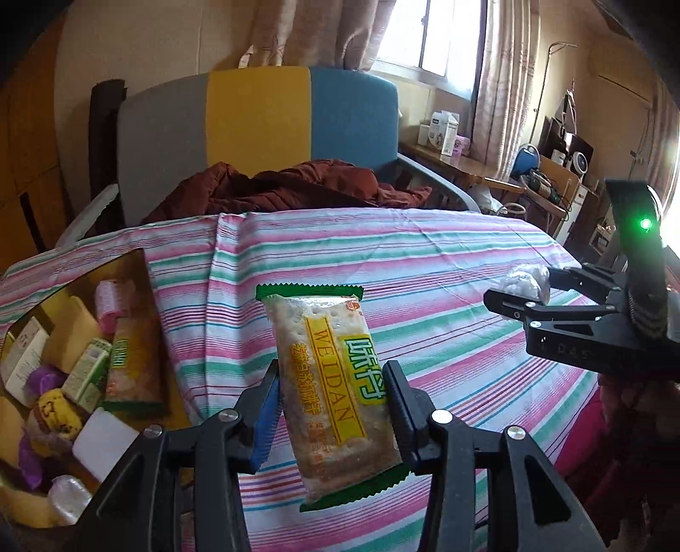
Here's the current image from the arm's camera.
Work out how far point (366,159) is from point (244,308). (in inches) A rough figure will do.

Roughly 35 in

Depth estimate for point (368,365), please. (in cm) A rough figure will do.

Roughly 11 cm

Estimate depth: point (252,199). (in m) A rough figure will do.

Roughly 0.49 m

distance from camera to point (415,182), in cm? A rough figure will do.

Roughly 127 cm

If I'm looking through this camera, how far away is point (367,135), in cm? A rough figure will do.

Roughly 88 cm

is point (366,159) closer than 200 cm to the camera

Yes

